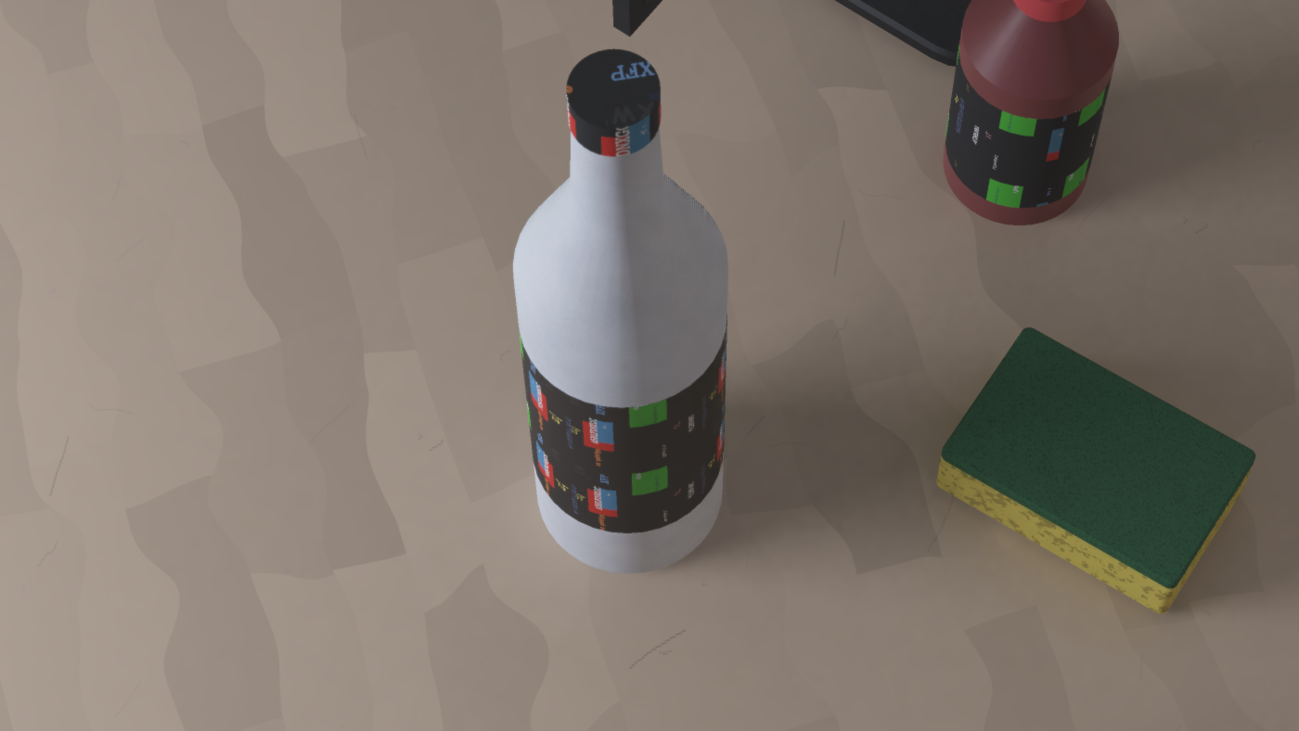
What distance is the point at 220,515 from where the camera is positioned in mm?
1193

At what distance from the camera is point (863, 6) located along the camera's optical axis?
1.293 metres

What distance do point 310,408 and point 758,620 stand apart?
0.681 ft

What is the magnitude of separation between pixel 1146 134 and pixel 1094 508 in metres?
0.200

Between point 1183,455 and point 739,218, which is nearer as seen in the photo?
point 1183,455

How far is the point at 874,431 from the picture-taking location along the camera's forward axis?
1207 mm

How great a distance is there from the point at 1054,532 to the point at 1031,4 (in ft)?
0.686

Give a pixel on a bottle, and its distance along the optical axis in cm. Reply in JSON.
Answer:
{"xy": [623, 335], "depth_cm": 100.6}

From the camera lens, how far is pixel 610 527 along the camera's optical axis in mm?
1139

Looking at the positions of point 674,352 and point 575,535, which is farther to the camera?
point 575,535

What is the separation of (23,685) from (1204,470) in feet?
1.562

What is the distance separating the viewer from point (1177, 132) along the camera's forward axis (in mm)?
1271

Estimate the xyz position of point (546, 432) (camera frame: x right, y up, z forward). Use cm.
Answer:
(-3.9, -2.5, 109.5)

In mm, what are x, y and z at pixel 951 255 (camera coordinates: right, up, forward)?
(128, 47, 1244)

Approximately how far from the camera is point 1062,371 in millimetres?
1182

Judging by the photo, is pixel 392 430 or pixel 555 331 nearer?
pixel 555 331

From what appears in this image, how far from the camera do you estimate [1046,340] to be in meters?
1.189

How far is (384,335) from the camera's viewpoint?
1230mm
